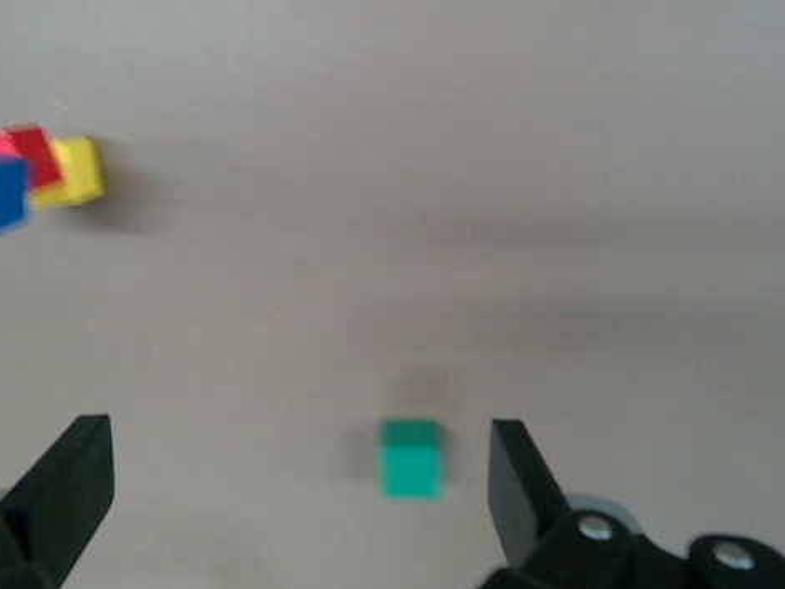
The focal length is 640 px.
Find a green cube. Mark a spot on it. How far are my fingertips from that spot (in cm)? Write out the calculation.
Where the fingertips would meet: at (308, 435), depth ≈ 16.4 cm
Green cube: at (409, 457), depth ≈ 53.4 cm
Ahead = object depth - fingertip depth = 53.4 - 16.4 = 37.0 cm
Right of the fingertips ≈ 5.9 cm
Down from the fingertips ≈ 15.3 cm
Straight-line distance = sqrt(ahead^2 + right^2 + down^2) = sqrt(37.0^2 + 5.9^2 + 15.3^2) = 40.5 cm
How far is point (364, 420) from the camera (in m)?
0.593
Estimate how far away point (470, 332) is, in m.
0.570
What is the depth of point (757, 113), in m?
0.518
